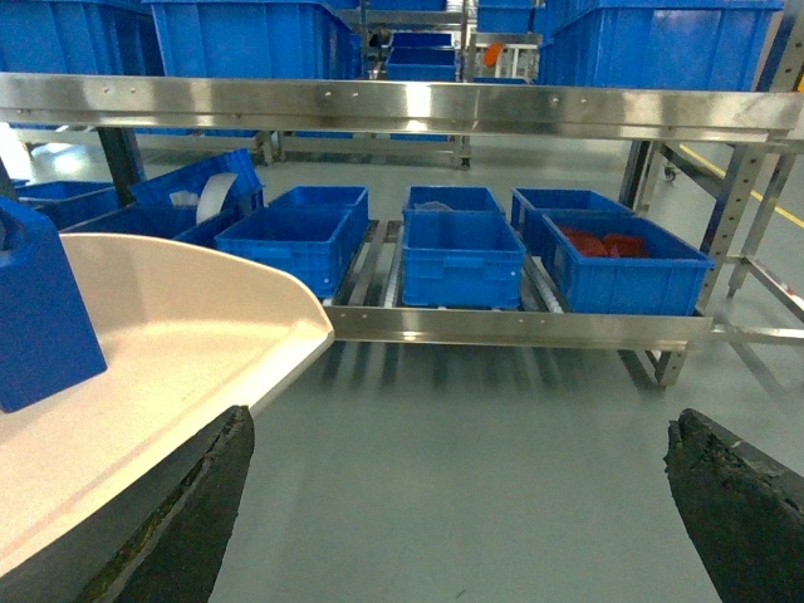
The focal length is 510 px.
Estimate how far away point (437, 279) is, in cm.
131.3
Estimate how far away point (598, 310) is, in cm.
132.6
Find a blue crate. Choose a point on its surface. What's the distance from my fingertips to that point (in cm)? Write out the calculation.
Where the fingertips would meet: pixel (456, 426), depth ~ 10.1 cm
Blue crate: pixel (479, 269), depth ~ 130.1 cm
Forward = object depth - fingertip depth = 130.1 - 10.1 = 120.0 cm
Right of the fingertips ~ 16.4 cm
Down from the fingertips ~ -13.3 cm
Total distance = sqrt(forward**2 + right**2 + down**2) = sqrt(120.0**2 + 16.4**2 + (-13.3)**2) = 121.8 cm
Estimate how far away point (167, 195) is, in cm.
172.2
